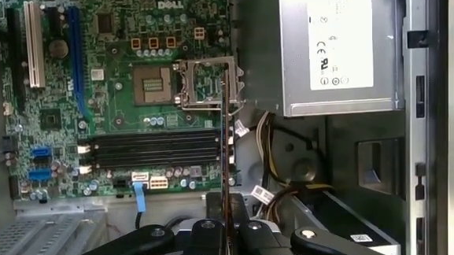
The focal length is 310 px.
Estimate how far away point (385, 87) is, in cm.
20.3
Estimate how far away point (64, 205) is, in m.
0.347
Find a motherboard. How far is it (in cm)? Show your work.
Location: (113, 67)
Opposite edges: (2, 86), (239, 74)
Apparent size = √((239 − 2)² + (86 − 74)²) = 237 px
Real size ≈ 24.8 cm
Distance = focal length × real size ÷ apparent size = 310 × 24.8 ÷ 237 = 32.4 cm
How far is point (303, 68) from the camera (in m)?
0.198
